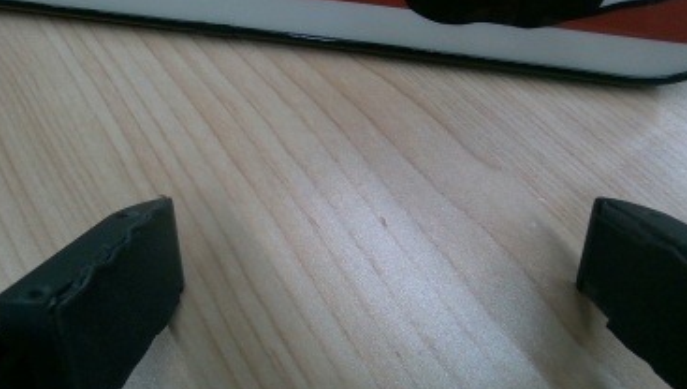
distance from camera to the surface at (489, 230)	10.1cm
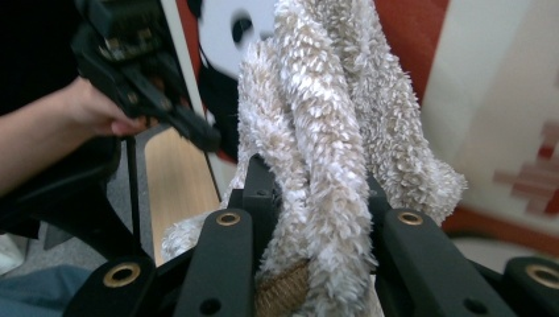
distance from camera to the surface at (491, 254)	14.2cm
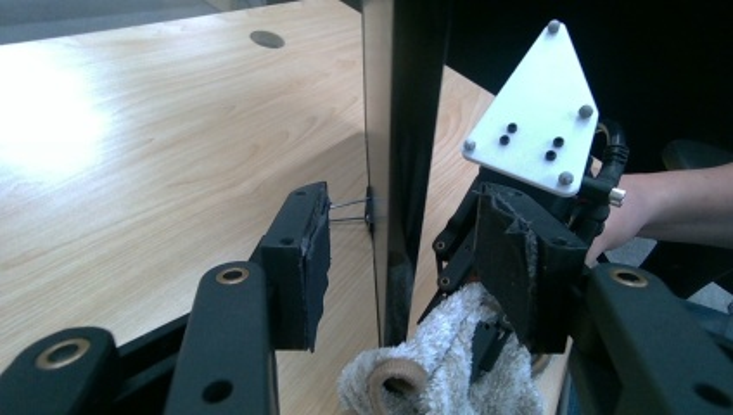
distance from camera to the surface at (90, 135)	32.8cm
